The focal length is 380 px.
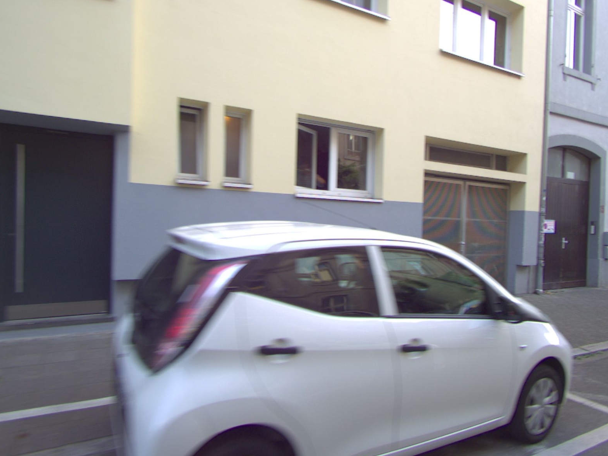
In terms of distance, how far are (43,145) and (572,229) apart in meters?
11.6

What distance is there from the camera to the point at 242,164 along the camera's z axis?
5.51 m

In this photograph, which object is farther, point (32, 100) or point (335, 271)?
point (32, 100)

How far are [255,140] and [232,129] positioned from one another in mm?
400

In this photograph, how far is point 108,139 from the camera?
15.1ft

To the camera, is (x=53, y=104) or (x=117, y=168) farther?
(x=117, y=168)

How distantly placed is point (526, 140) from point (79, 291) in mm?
8755

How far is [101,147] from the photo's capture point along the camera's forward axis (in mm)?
4589

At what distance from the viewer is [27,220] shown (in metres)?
4.26

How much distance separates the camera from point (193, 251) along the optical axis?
198cm

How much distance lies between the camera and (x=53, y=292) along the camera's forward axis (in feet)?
14.3

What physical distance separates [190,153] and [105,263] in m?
2.03

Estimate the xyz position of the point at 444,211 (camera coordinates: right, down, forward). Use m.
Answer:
(2.76, -0.32, 7.67)

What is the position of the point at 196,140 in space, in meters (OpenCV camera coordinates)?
(-1.48, -1.16, 5.21)

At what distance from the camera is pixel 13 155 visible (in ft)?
13.7

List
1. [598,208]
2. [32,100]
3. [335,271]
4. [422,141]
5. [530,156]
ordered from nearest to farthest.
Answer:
[335,271]
[32,100]
[422,141]
[530,156]
[598,208]

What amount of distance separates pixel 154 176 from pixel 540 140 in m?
8.37

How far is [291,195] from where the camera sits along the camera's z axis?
5.63 m

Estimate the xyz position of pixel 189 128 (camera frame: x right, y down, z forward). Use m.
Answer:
(-1.75, -1.45, 5.74)

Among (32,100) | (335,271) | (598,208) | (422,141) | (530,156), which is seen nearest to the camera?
(335,271)

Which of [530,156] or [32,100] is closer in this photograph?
[32,100]

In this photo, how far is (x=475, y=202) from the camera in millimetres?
8129

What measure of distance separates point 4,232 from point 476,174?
7.67 metres
